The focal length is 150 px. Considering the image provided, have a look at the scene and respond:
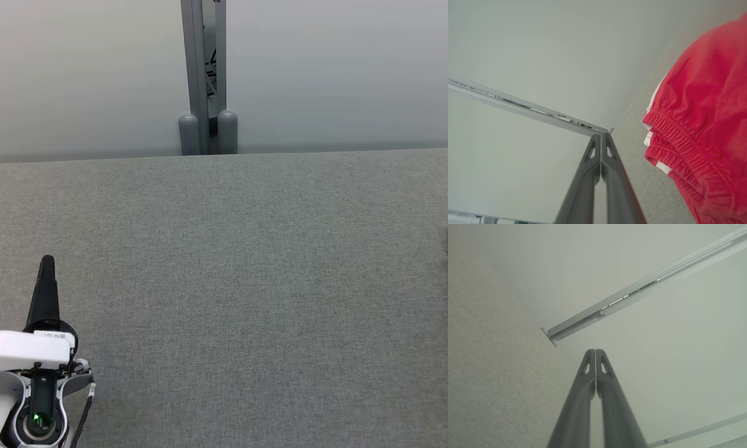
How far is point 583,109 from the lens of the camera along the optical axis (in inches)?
29.16

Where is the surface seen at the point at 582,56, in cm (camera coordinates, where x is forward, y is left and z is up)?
(63.8, 6.2, 22.2)

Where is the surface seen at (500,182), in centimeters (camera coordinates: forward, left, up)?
(93.4, 61.0, -44.3)

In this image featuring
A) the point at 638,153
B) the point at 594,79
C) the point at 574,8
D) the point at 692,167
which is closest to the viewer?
the point at 692,167

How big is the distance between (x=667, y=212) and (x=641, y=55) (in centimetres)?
58.9

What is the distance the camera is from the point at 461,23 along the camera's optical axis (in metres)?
0.575

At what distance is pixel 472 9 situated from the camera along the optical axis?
0.557m

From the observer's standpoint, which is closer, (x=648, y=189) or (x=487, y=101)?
(x=648, y=189)

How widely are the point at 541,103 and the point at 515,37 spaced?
27.3 cm

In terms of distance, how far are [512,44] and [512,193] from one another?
912 millimetres

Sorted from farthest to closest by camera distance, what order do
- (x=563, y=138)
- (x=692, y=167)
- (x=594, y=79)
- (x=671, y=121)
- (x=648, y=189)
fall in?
1. (x=563, y=138)
2. (x=594, y=79)
3. (x=648, y=189)
4. (x=671, y=121)
5. (x=692, y=167)

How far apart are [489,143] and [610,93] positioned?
0.690 m

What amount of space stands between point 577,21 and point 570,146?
22.82 inches

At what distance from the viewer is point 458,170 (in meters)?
0.889

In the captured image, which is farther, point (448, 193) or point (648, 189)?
point (448, 193)

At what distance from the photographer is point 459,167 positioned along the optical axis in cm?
87.6

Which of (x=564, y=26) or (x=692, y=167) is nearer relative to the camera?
(x=692, y=167)

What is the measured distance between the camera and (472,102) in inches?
28.05

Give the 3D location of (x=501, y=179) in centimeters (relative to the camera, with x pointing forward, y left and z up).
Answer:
(92.3, 59.5, -41.8)

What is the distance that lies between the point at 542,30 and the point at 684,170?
0.652 meters

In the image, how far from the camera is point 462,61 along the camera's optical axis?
63.6cm

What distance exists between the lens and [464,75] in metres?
0.660

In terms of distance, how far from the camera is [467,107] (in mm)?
723
